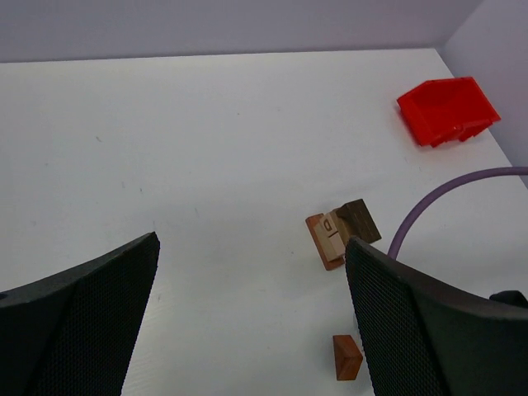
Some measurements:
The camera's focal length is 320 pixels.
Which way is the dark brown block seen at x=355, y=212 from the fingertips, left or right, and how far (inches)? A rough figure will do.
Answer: Looks like 5 in right.
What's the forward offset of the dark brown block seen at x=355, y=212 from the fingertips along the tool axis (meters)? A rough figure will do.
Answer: The dark brown block seen at x=355, y=212: 0.18 m.
